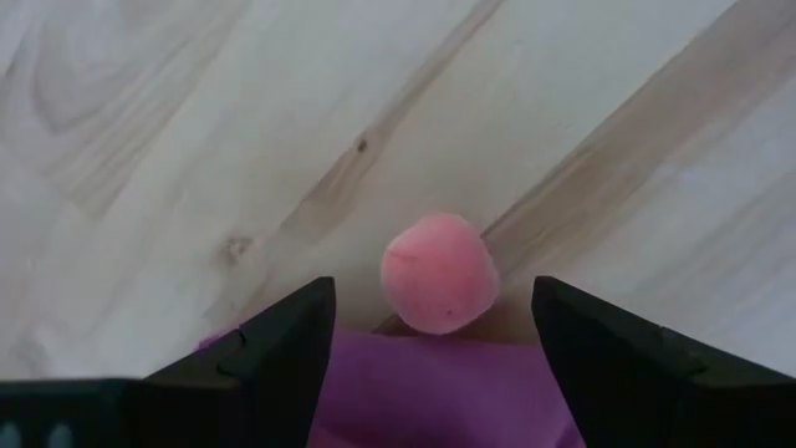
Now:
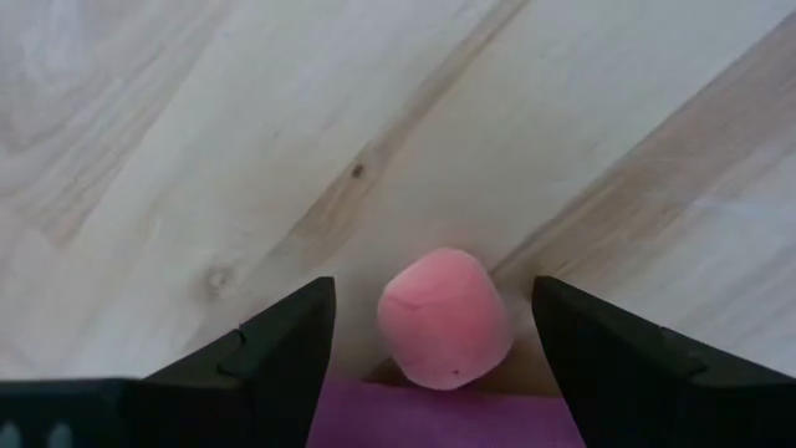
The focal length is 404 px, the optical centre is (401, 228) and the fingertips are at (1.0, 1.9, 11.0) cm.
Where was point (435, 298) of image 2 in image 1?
[432, 257]
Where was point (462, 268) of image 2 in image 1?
[455, 230]
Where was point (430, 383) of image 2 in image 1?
[428, 328]
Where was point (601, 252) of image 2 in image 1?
[576, 217]
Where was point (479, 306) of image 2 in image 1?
[471, 264]
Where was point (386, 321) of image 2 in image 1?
[388, 275]
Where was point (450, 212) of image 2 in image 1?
[444, 181]
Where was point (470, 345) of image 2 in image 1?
[463, 296]
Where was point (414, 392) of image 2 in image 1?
[415, 342]
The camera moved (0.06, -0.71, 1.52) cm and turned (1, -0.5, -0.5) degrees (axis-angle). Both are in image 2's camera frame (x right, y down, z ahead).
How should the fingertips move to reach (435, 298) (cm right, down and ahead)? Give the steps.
In image 1: (432, 257)
Lens distortion: small
Corrected for the turn = (432, 257) rotated by (-1, 0.5, 0.5) degrees = (435, 264)
Shift in y = 264 - 298 = -34 px
Pixels from centre = 264 - 228 = 36 px
Depth = (focal length * move down - pixels from centre * move ahead) / shift = (404 * (-0.71) - 36 * 1.52) / (-34) = (-286.84 - 54.72) / (-34) = -341.56 / (-34) = 10.0 cm
Right of the camera = (x - centre x) * depth / focal length = (435 - 401) * 10.0 / 404 = 0.8 cm
Down from the camera = (y - centre y) * depth / focal length = (298 - 228) * 10.0 / 404 = 1.7 cm
From the fingertips = (right, down, depth) - fingertips = (0.8, 1.7, 10.0) - (1.0, 1.9, 11.0) = (-0.2, -0.2, -1.0) cm
Between the fingers? yes
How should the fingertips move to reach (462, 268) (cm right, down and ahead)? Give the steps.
In image 1: (455, 230)
Lens distortion: small
Corrected for the turn = (455, 230) rotated by (-1, 0.5, 0.5) degrees = (459, 238)
Shift in y = 238 - 268 = -30 px
Pixels from centre = 238 - 228 = 10 px
Depth = (focal length * move down - pixels from centre * move ahead) / shift = (404 * (-0.71) - 10 * 1.52) / (-30) = (-286.84 - 15.2) / (-30) = -302.04 / (-30) = 10.1 cm
Right of the camera = (x - centre x) * depth / focal length = (462 - 401) * 10.1 / 404 = 1.5 cm
Down from the camera = (y - centre y) * depth / focal length = (268 - 228) * 10.1 / 404 = 1.0 cm
From the fingertips = (right, down, depth) - fingertips = (1.5, 1.0, 10.1) - (1.0, 1.9, 11.0) = (0.5, -0.9, -0.9) cm
Between the fingers? maybe
